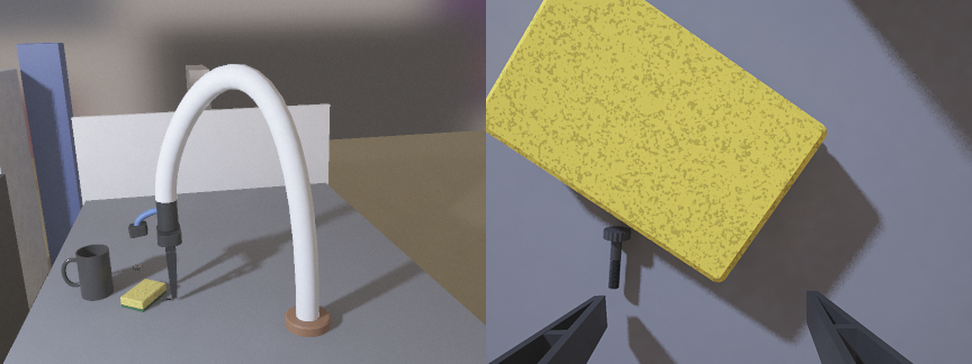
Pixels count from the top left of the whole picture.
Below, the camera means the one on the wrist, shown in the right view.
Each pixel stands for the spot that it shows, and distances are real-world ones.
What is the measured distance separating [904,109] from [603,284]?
128mm

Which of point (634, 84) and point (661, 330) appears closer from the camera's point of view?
point (634, 84)

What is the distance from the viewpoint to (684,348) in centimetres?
15.3

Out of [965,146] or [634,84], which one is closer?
[634,84]

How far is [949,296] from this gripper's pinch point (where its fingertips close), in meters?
0.09

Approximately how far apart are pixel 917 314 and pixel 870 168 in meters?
0.06

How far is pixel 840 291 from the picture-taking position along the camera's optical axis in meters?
0.15

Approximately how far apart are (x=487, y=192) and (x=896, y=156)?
0.15m

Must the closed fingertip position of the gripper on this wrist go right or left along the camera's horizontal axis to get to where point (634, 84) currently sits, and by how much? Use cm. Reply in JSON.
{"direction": "left", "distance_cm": 2.0}

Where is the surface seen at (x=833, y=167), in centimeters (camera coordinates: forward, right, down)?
(14.3, 3.8, -0.5)

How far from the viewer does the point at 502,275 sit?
0.15 meters

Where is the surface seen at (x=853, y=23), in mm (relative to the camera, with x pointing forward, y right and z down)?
(137, 43, -55)

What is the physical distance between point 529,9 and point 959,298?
18.7cm

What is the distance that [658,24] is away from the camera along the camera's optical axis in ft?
0.37

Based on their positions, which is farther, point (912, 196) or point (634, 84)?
point (912, 196)

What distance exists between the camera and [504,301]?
0.15 m

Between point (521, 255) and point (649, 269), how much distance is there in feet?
0.16

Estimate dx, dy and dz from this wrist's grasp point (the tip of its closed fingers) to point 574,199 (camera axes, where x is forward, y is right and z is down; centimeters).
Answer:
(0.4, -4.9, -3.9)

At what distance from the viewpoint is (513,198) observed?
5.78 inches

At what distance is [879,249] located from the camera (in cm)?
14.7

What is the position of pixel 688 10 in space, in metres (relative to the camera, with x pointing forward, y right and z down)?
(0.137, -0.014, -0.059)

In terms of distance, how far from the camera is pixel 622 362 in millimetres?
154

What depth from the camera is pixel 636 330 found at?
0.15 m

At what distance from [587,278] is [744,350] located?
2.60 inches
